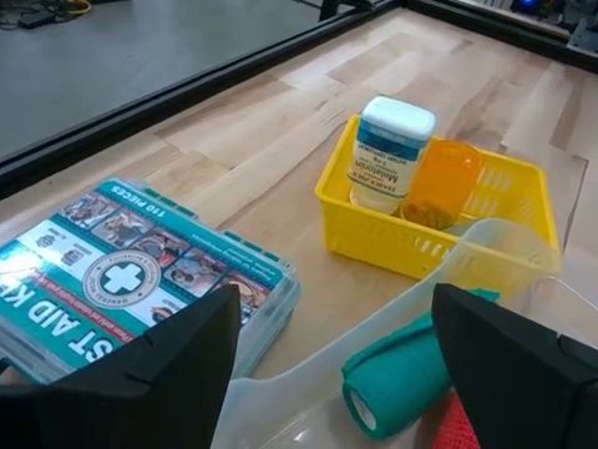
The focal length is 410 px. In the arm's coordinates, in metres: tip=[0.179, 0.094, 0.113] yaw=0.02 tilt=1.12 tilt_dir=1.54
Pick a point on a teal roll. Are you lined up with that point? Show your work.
Teal roll: pixel (396, 381)
Spot straight below the gripper: (296, 443)
Error right in the image ≈ 0.046 m
Error up in the image ≈ 0.022 m
Image right, in the arm's axes = (cos(yaw), sin(yaw)) = (cos(0.02), sin(0.02)) = (1.000, 0.020)
Image up, in the arm's axes = (-sin(yaw), cos(yaw)) = (-0.020, 1.000)
Move = error right × image right + error up × image up = 0.046 × (1.000, 0.020) + 0.022 × (-0.020, 1.000) = (0.046, 0.023) m
Goal = tip + move = (0.179, 0.094) + (0.046, 0.023) = (0.225, 0.117) m
Length of the move = √(0.046² + 0.023²) = 0.051 m
Lined up (within 0.02 m)? 0.051 ≥ 0.02, so no
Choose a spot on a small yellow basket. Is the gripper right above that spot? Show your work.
Small yellow basket: pixel (369, 236)
Spot straight below the gripper: (296, 443)
Error right in the image ≈ 0.043 m
Error up in the image ≈ 0.117 m
Image right, in the arm's axes = (cos(yaw), sin(yaw)) = (cos(0.02), sin(0.02)) = (1.000, 0.020)
Image up, in the arm's axes = (-sin(yaw), cos(yaw)) = (-0.020, 1.000)
Move = error right × image right + error up × image up = 0.043 × (1.000, 0.020) + 0.117 × (-0.020, 1.000) = (0.041, 0.118) m
Goal = tip + move = (0.179, 0.094) + (0.041, 0.118) = (0.220, 0.212) m
Length of the move = √(0.041² + 0.118²) = 0.125 m
Lined up (within 0.02 m)? 0.125 ≥ 0.02, so no
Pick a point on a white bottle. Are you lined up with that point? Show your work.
White bottle: pixel (396, 125)
Spot straight below the gripper: (296, 443)
Error right in the image ≈ 0.055 m
Error up in the image ≈ 0.169 m
Image right, in the arm's axes = (cos(yaw), sin(yaw)) = (cos(0.02), sin(0.02)) = (1.000, 0.020)
Image up, in the arm's axes = (-sin(yaw), cos(yaw)) = (-0.020, 1.000)
Move = error right × image right + error up × image up = 0.055 × (1.000, 0.020) + 0.169 × (-0.020, 1.000) = (0.052, 0.170) m
Goal = tip + move = (0.179, 0.094) + (0.052, 0.170) = (0.231, 0.264) m
Length of the move = √(0.052² + 0.170²) = 0.178 m
Lined up (within 0.02 m)? 0.178 ≥ 0.02, so no
